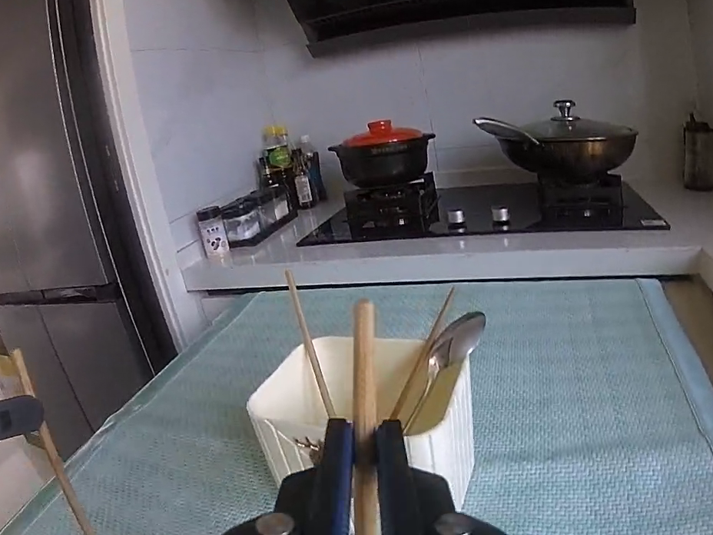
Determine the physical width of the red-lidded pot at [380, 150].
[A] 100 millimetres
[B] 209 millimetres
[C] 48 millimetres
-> B
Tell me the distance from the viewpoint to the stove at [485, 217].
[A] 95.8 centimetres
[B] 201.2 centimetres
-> A
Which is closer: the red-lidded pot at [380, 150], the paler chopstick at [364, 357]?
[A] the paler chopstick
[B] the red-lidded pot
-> A
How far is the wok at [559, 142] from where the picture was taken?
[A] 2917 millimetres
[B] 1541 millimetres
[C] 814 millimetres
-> C
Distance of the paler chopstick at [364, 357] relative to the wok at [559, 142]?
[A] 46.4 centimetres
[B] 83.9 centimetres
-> B
